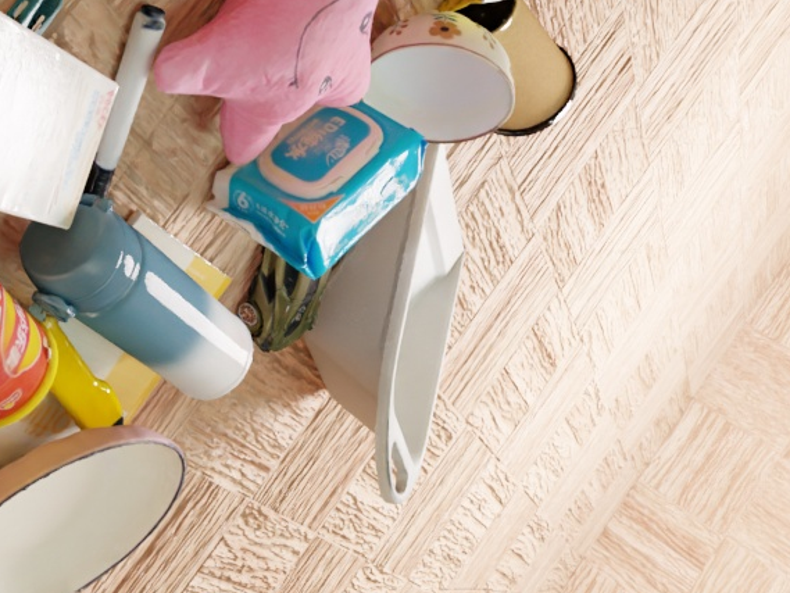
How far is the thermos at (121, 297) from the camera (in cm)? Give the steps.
Edge pixels: (32, 223), (230, 392)
Real span across the view ≈ 16.0 cm
Apparent span = sqrt((230 - 32)^2 + (392 - 223)^2) = 260 px
Focal length ≈ 1270 px
Distance = focal length * real span / apparent span = 1270 * 16.0 / 260 = 78.2 cm
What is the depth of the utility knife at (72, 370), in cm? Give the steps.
Edge pixels: (29, 307), (122, 425)
Real span across the view ≈ 9.4 cm
Apparent span = sqrt((122 - 29)^2 + (425 - 307)^2) = 150 px
Distance = focal length * real span / apparent span = 1270 * 9.4 / 150 = 79.6 cm
